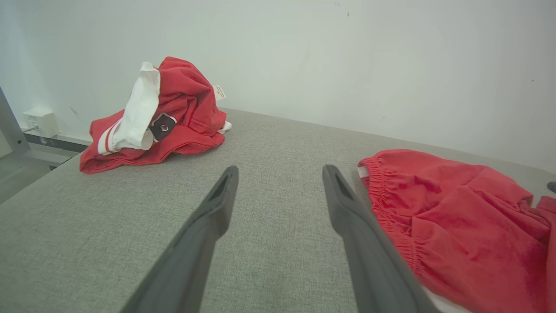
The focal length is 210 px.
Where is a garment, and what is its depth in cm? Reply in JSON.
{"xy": [170, 121], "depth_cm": 27.5}
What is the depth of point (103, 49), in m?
0.611
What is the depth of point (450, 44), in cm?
52.8
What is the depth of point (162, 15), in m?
0.557
